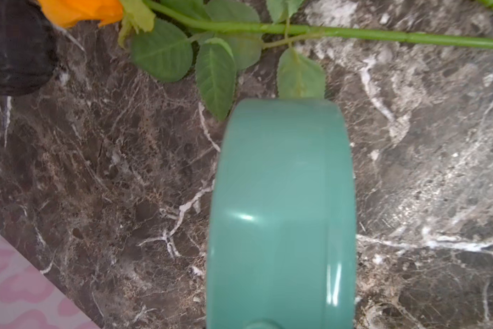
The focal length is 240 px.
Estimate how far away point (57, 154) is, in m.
0.265
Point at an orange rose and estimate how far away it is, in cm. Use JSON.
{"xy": [73, 0], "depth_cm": 15.0}
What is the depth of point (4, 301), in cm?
35.5
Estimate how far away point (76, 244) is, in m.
0.310
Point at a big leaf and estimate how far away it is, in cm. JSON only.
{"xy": [161, 49], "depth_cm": 18.1}
